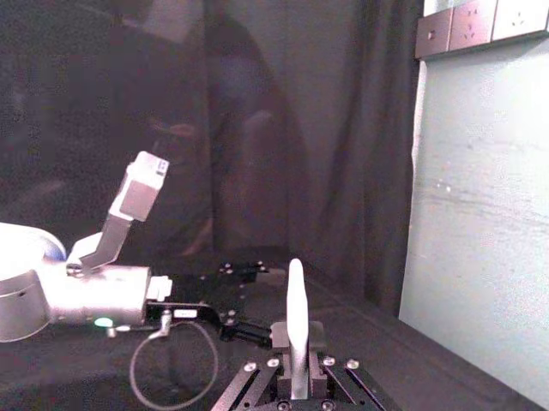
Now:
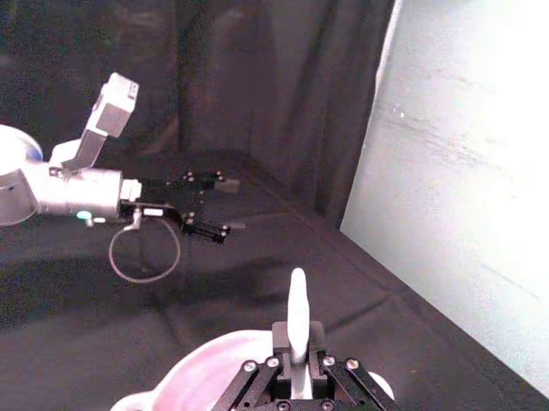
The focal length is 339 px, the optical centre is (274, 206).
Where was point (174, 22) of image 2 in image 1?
[206, 127]
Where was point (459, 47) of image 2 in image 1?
[496, 113]
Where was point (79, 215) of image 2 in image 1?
[97, 322]
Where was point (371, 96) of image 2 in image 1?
[410, 175]
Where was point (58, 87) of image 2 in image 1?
[97, 197]
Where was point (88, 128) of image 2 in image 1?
[111, 212]
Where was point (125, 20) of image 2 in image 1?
[161, 129]
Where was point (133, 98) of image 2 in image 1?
[162, 174]
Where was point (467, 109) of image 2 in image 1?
[525, 172]
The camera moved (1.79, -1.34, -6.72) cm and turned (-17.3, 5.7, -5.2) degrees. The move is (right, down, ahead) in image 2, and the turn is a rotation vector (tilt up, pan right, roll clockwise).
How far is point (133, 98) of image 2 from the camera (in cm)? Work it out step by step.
In image 1: (162, 174)
Lens distortion: small
Corrected for the turn = (162, 174) rotated by (17.3, -5.7, 5.2) degrees = (120, 47)
Parallax in y = 47 - 98 = -51 px
Pixels from centre = 47 - 206 = -159 px
Depth = (focal length * move down - pixels from centre * move ahead) / parallax = (339 * (-1.34) - (-159) * (-6.72)) / (-51) = (-454.26 - 1068.48) / (-51) = -1522.74 / (-51) = 29.9 cm
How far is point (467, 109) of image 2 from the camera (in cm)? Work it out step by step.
In image 1: (525, 172)
Lens distortion: small
Corrected for the turn = (525, 172) rotated by (17.3, -5.7, 5.2) degrees = (497, 91)
Parallax in x = 497 - 467 = 30 px
Pixels from centre = 497 - 274 = 223 px
Depth = (focal length * move right - pixels from centre * move ahead) / parallax = (339 * 1.79 - 223 * (-6.72)) / 30 = (606.81 - (-1498.56)) / 30 = 2105.37 / 30 = 70.2 cm
